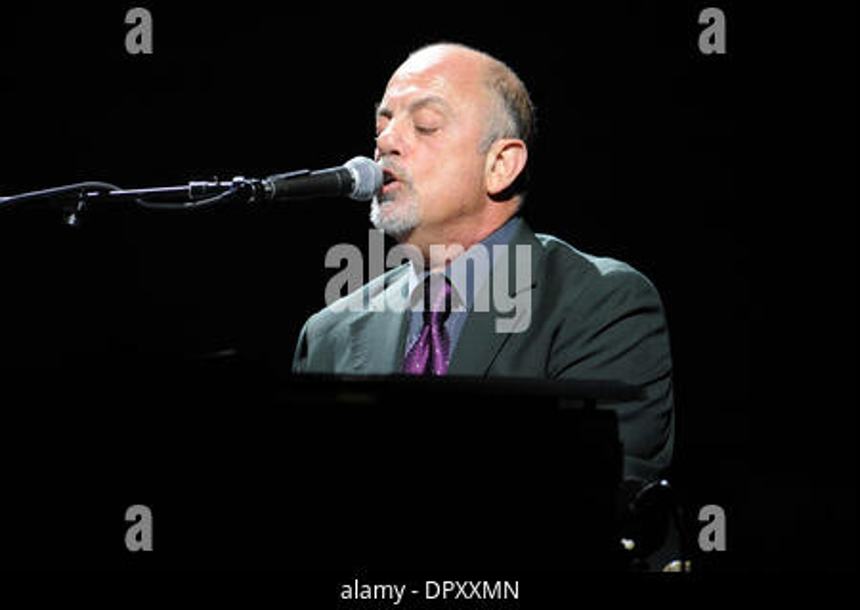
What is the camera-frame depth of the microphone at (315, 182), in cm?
543.4
